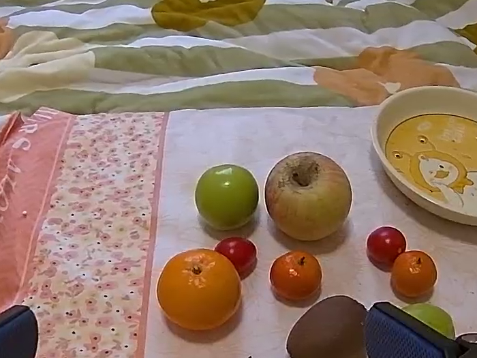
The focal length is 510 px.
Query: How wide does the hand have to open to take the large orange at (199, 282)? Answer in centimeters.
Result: 6.1 cm
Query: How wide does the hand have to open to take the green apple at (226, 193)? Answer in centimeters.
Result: 5.3 cm
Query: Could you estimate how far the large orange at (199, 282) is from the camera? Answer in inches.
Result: The depth is 14.1 in.
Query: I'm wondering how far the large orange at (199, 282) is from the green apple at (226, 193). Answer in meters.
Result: It comes to 0.093 m.
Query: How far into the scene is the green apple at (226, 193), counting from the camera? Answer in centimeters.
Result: The green apple at (226, 193) sits about 42.3 cm away.
